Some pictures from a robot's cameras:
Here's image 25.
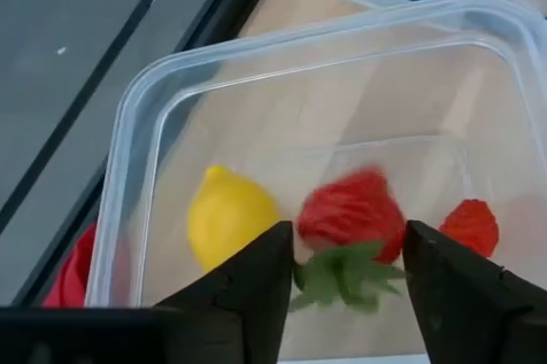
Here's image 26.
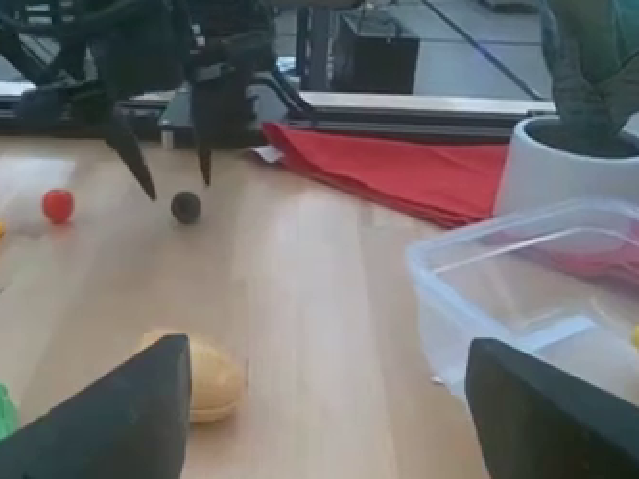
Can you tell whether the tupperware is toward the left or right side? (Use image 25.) right
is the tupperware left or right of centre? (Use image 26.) right
